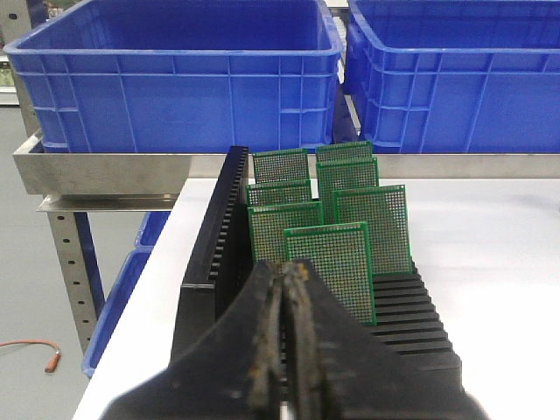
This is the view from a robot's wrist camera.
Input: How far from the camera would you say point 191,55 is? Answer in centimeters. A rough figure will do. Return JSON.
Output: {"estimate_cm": 53}
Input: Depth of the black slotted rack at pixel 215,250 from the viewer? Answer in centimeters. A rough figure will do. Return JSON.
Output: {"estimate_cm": 29}
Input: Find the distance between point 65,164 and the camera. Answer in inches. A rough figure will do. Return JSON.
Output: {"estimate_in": 24}
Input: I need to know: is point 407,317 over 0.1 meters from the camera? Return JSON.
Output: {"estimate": true}
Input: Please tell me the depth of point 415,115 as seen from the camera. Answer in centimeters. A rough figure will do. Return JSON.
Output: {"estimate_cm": 59}
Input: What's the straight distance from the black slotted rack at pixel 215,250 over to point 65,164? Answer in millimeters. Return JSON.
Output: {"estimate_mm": 418}
